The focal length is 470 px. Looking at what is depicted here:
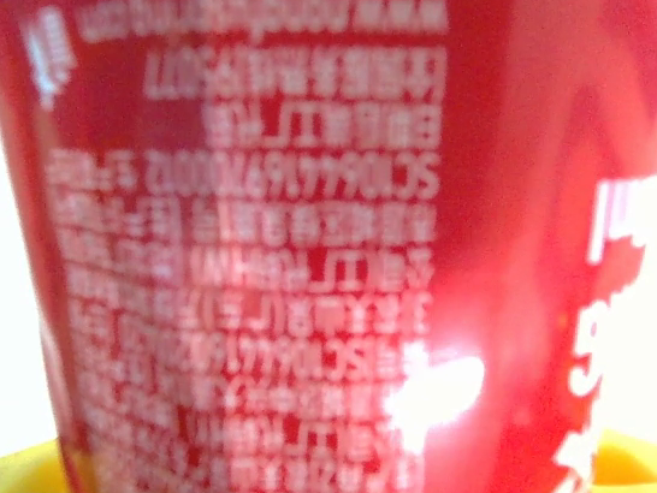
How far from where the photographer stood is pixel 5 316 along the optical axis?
0.895 ft

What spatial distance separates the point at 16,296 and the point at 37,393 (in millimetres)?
58

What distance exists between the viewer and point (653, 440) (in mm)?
347

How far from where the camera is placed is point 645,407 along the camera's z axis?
35.0 cm

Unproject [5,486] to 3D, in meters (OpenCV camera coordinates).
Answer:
(-0.042, 0.031, 0.061)

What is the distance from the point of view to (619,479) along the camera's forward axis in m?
0.068

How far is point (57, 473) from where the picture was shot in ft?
0.224

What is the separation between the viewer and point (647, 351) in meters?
0.359

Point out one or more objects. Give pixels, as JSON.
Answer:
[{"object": "red-labelled plastic bottle", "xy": [303, 247]}]

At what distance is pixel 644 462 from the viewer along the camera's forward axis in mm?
64

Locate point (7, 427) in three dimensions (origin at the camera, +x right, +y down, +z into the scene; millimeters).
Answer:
(-180, 102, 263)

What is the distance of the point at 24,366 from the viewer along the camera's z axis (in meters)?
0.270

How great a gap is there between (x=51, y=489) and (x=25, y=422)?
10.10 inches
